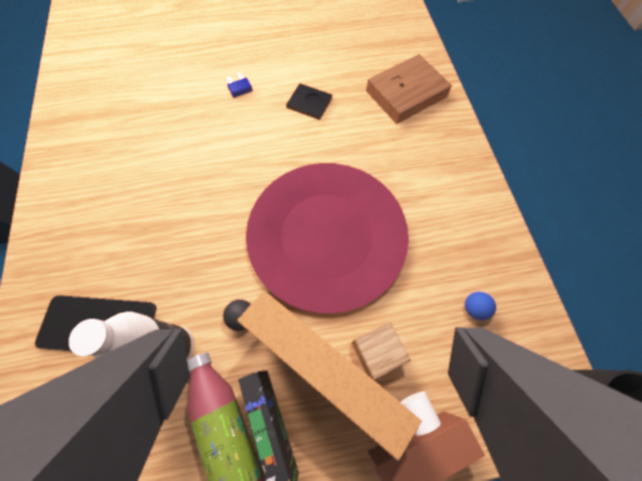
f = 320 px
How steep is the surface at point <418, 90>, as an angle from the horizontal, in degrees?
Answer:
0
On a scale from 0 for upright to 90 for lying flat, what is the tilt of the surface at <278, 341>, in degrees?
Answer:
90
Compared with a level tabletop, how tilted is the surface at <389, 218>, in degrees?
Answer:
16
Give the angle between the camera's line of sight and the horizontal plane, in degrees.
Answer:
69
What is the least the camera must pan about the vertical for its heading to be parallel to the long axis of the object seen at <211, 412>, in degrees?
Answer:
27
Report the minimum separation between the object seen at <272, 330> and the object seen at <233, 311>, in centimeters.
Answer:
1.6
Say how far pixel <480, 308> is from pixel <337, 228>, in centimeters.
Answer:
22.9
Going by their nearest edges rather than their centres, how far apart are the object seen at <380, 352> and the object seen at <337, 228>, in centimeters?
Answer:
3.5
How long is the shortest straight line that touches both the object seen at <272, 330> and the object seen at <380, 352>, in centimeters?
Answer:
0.7
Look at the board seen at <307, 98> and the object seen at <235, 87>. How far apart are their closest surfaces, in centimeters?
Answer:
7.5
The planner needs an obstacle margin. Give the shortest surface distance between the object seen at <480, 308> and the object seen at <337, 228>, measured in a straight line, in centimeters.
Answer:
9.7
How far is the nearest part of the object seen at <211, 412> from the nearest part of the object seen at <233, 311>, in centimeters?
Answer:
3.8
